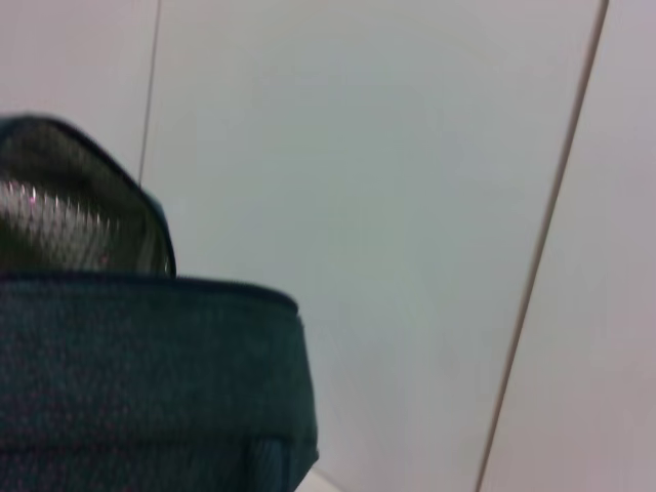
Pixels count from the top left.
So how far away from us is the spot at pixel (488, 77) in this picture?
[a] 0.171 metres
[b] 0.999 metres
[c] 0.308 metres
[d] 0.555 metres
[c]
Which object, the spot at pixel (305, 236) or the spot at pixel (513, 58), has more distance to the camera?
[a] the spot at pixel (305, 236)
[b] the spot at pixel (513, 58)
[a]
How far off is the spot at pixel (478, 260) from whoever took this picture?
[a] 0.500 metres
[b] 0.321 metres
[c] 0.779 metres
[b]
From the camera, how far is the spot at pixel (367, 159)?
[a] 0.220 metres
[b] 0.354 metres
[b]
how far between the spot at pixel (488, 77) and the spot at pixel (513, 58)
0.014 metres
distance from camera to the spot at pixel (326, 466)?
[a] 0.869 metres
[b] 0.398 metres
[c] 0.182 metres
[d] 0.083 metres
[b]
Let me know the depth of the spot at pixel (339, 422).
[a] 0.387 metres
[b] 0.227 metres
[a]
